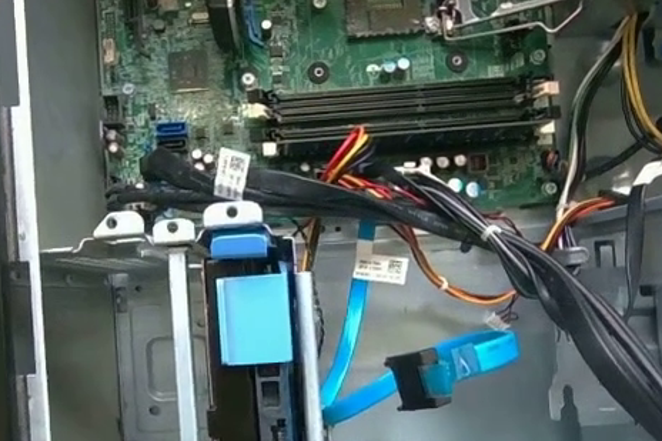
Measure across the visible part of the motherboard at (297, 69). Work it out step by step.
Physical span ~ 24.5 cm
Opposite edges: (100, 69), (550, 69)
Apparent span = 550 - 100 = 450 px
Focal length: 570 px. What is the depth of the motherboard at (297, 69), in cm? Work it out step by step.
Distance from the camera = focal length * physical span / apparent span = 570 * 24.5 / 450 = 31.0 cm
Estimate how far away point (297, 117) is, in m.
0.300
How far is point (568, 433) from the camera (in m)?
0.314
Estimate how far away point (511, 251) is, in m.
0.234
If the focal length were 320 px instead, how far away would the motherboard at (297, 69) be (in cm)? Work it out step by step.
Distance from the camera = focal length * physical span / apparent span = 320 * 24.5 / 450 = 17.4 cm
